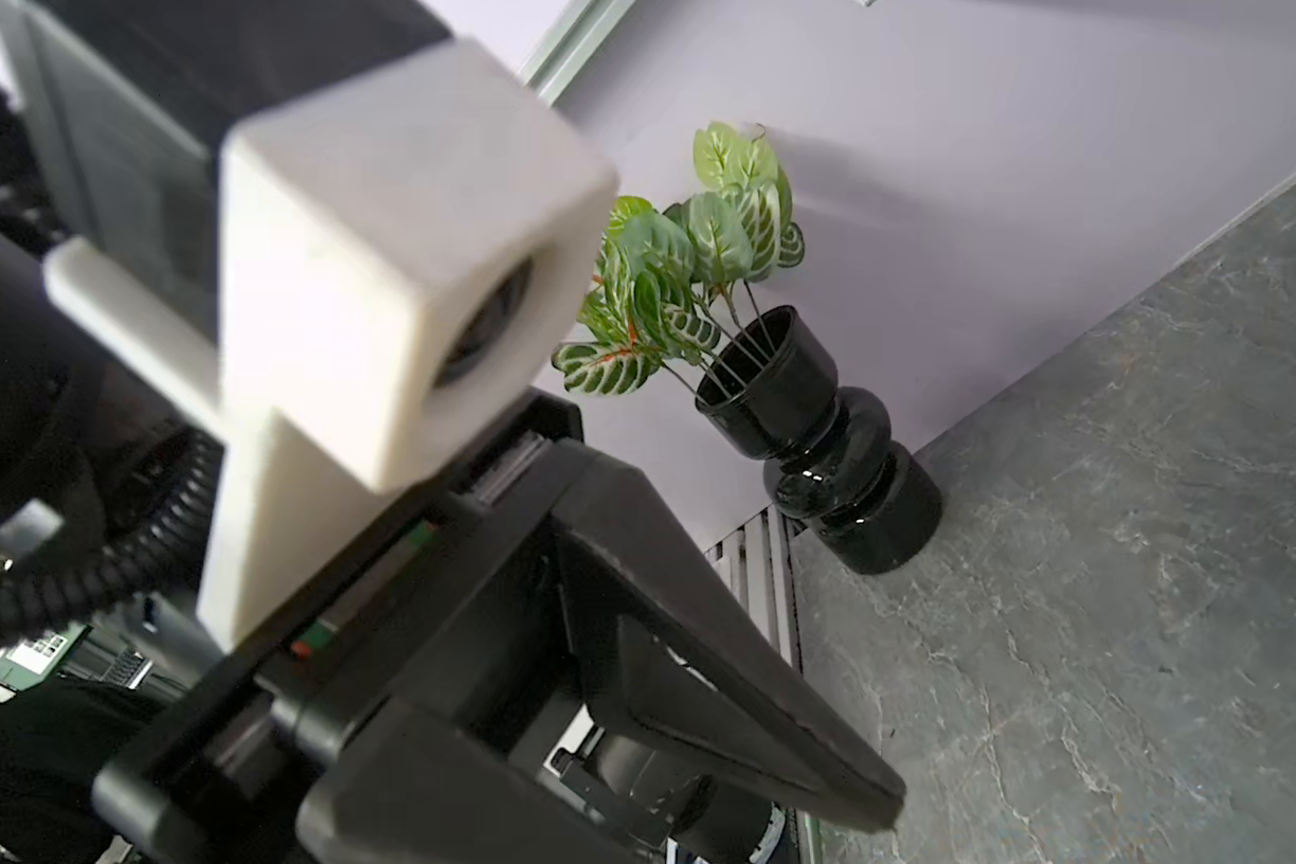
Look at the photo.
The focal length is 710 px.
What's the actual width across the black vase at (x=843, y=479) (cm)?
9.6 cm
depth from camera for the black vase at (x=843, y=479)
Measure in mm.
486 mm
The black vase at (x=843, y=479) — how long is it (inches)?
7.6 in
